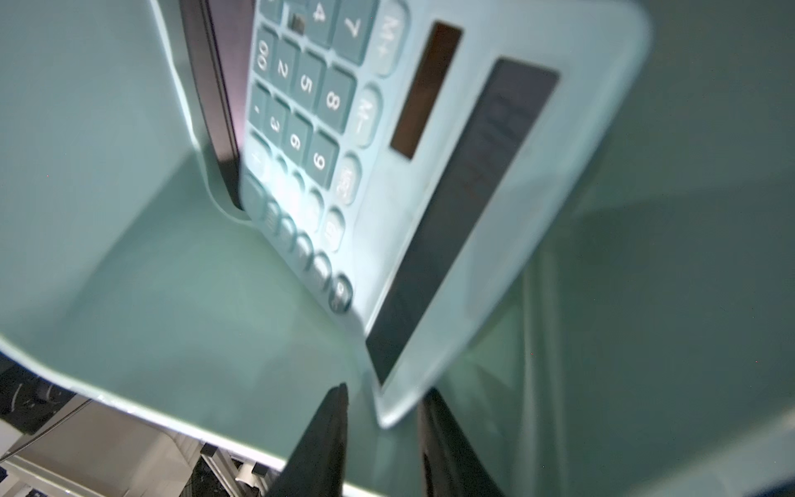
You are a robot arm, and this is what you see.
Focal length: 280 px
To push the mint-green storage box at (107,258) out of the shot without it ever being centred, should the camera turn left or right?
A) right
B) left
A
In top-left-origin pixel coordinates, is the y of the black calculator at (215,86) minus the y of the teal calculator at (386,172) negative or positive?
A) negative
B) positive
A
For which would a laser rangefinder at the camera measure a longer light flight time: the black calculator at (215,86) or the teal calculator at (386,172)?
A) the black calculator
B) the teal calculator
A
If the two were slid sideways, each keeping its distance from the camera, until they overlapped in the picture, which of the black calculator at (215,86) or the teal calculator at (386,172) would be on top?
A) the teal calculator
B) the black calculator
A
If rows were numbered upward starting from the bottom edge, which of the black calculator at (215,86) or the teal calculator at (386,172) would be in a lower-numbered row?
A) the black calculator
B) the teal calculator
B
